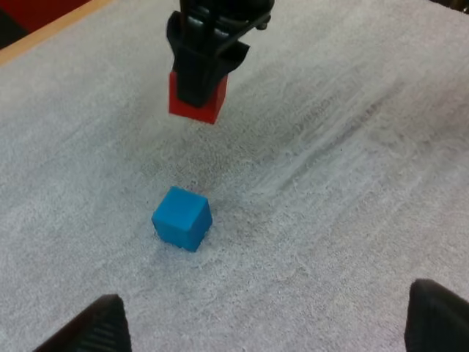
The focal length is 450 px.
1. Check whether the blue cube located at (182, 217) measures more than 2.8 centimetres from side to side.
Yep.
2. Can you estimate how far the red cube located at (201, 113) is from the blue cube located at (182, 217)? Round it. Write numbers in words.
Ten centimetres.
